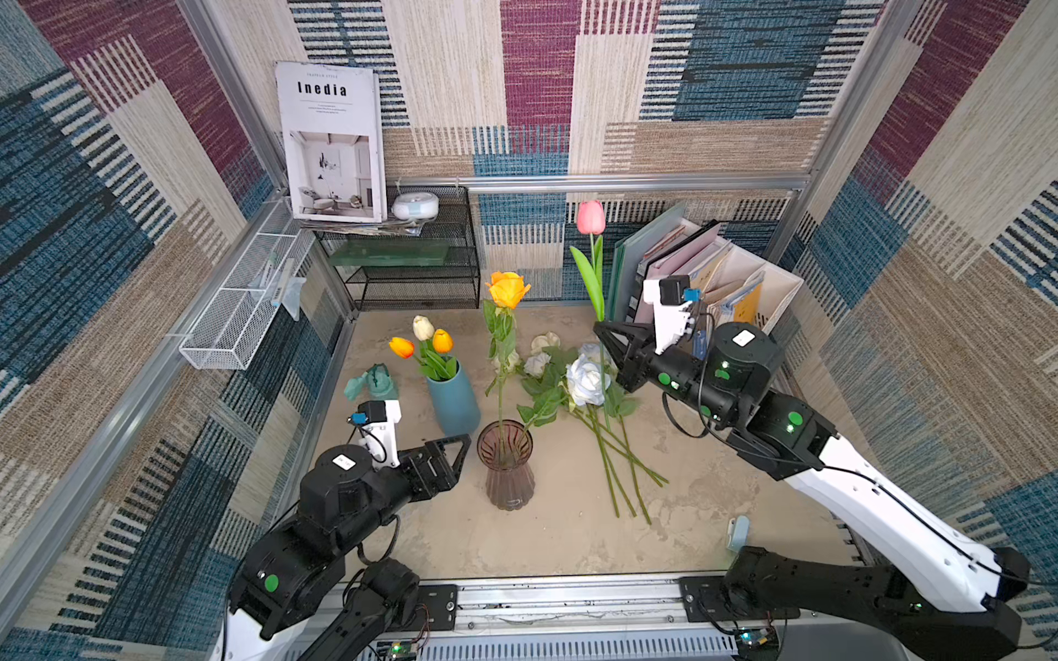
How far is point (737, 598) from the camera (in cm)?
65.9
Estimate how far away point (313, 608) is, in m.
0.425
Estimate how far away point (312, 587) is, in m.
0.413
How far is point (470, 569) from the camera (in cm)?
79.6
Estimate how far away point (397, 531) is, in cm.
53.7
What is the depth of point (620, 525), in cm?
84.4
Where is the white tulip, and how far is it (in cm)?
(423, 329), 74.6 cm
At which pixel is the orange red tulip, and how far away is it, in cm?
(404, 348), 74.3 cm
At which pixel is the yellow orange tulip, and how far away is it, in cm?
(442, 341), 72.2 cm
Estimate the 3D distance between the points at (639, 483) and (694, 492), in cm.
11.5
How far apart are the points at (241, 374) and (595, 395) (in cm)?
68.6
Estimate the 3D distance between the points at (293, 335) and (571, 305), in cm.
74.7
